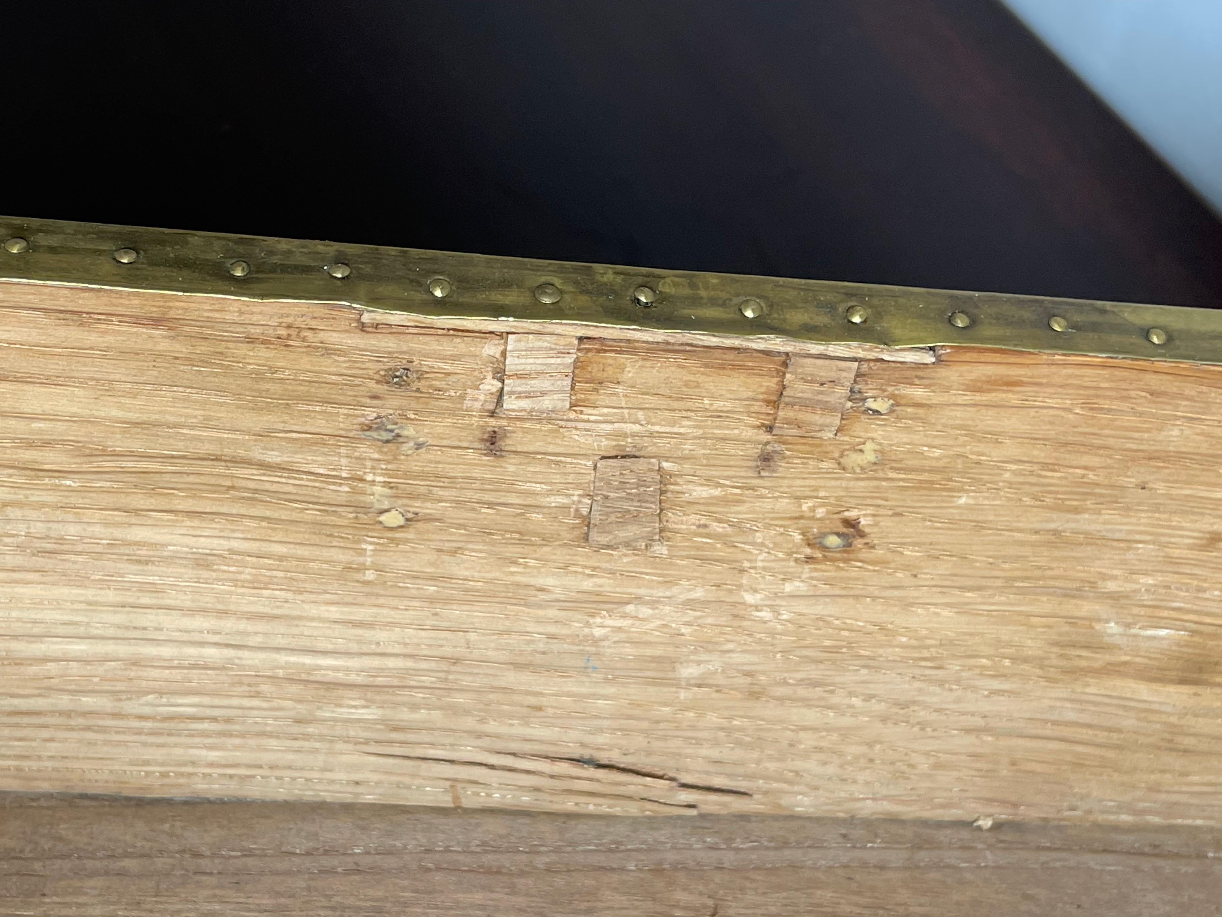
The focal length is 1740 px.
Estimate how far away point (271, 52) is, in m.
0.327
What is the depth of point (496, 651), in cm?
35.4
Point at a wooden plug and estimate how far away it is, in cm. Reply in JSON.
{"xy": [626, 503], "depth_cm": 33.3}
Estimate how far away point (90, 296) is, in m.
0.302
